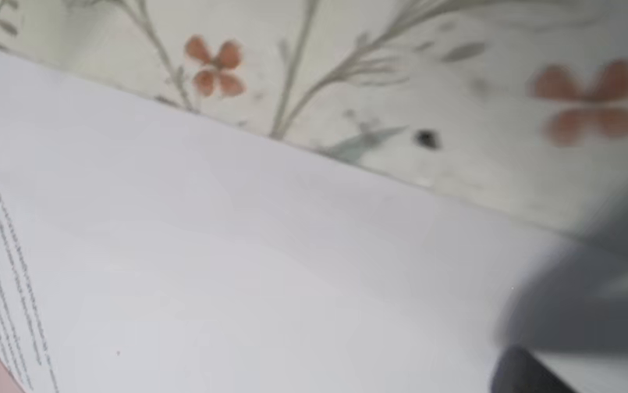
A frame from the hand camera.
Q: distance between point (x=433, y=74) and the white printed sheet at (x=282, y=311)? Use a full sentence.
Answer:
Between point (x=433, y=74) and the white printed sheet at (x=282, y=311), the distance is 7.3 cm.
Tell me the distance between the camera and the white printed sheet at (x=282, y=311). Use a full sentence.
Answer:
The camera is separated from the white printed sheet at (x=282, y=311) by 13.8 cm.
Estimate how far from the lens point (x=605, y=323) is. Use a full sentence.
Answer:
Looking through the camera, point (x=605, y=323) is about 10.3 cm away.
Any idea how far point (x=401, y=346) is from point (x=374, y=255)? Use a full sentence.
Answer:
From point (x=401, y=346) to point (x=374, y=255) it is 2.3 cm.
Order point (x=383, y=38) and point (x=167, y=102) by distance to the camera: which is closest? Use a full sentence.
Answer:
Depth-wise, of point (x=383, y=38) and point (x=167, y=102), the nearer is point (x=383, y=38).
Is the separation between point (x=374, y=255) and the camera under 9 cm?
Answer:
nope
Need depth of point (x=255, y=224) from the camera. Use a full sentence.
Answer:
Point (x=255, y=224) is at a depth of 12.4 cm.
